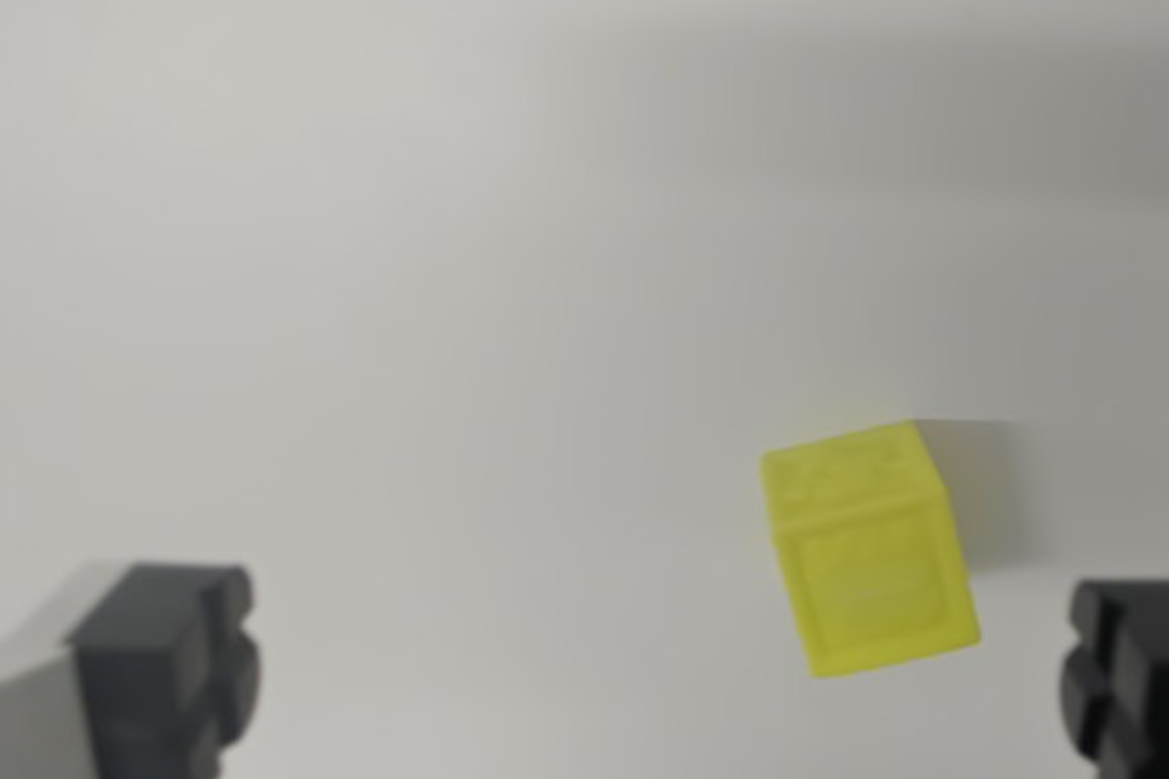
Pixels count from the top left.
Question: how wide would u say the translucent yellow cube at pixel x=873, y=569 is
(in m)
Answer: 0.053

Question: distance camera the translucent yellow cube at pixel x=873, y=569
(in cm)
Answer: 31.5

